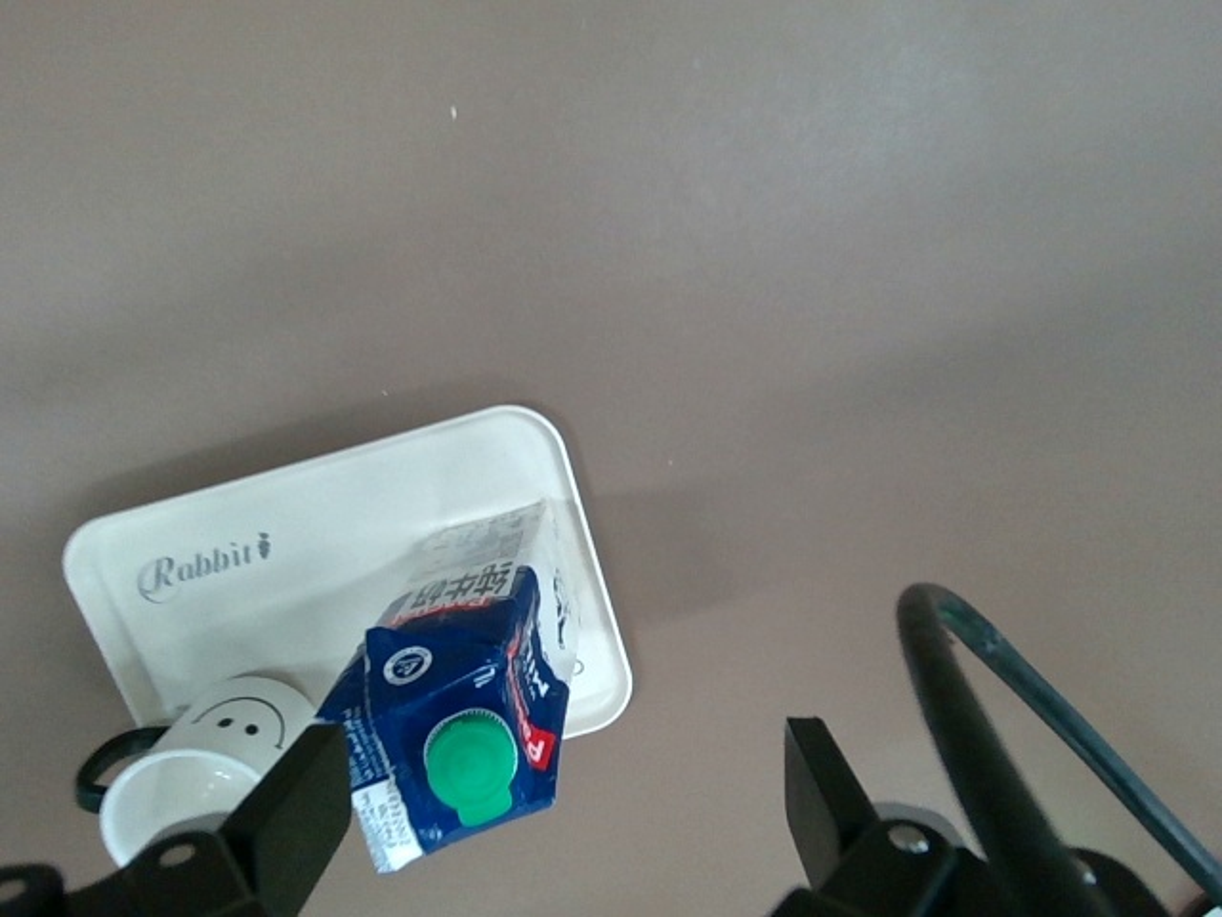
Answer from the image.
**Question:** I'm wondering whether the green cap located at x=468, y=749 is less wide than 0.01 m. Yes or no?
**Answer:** no

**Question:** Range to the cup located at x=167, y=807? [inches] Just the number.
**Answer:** 16.5

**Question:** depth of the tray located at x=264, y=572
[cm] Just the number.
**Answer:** 45.0

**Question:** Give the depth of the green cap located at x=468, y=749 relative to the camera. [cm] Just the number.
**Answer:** 25.4

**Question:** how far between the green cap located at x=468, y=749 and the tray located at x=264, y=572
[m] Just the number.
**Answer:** 0.258

